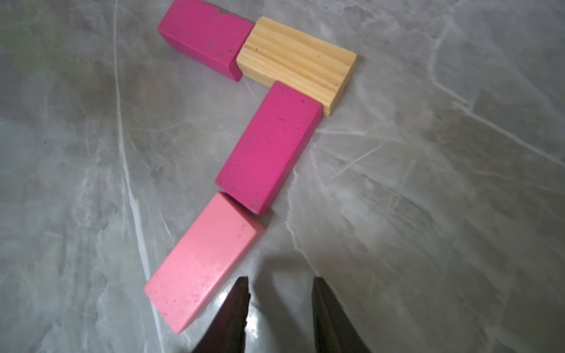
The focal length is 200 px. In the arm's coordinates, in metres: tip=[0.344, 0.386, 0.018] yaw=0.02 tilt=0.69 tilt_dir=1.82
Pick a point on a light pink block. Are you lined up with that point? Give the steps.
Light pink block: at (201, 30)
Spot straight below the gripper: (284, 284)
Gap right in the image ≈ -0.047 m
Gap up in the image ≈ 0.134 m
Image right, in the arm's axes = (cos(yaw), sin(yaw)) = (cos(0.02), sin(0.02)) = (1.000, 0.020)
Image up, in the arm's axes = (-sin(yaw), cos(yaw)) = (-0.020, 1.000)
Move = gap right · image right + gap up · image up = -0.047 · (1.000, 0.020) + 0.134 · (-0.020, 1.000) = (-0.050, 0.133) m
Goal = tip + move = (0.344, 0.386) + (-0.050, 0.133) = (0.294, 0.519) m
Distance to move = √((-0.050)² + 0.133²) = 0.142 m
Lined up (within 0.02 m)? 0.142 ≥ 0.02, so no
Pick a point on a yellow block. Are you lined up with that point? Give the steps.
Yellow block: at (285, 55)
Spot straight below the gripper: (284, 284)
Gap right in the image ≈ 0.003 m
Gap up in the image ≈ 0.110 m
Image right, in the arm's axes = (cos(yaw), sin(yaw)) = (cos(0.02), sin(0.02)) = (1.000, 0.020)
Image up, in the arm's axes = (-sin(yaw), cos(yaw)) = (-0.020, 1.000)
Move = gap right · image right + gap up · image up = 0.003 · (1.000, 0.020) + 0.110 · (-0.020, 1.000) = (0.001, 0.110) m
Goal = tip + move = (0.344, 0.386) + (0.001, 0.110) = (0.345, 0.496) m
Distance to move = √(0.001² + 0.110²) = 0.110 m
Lined up (within 0.02 m)? 0.110 ≥ 0.02, so no
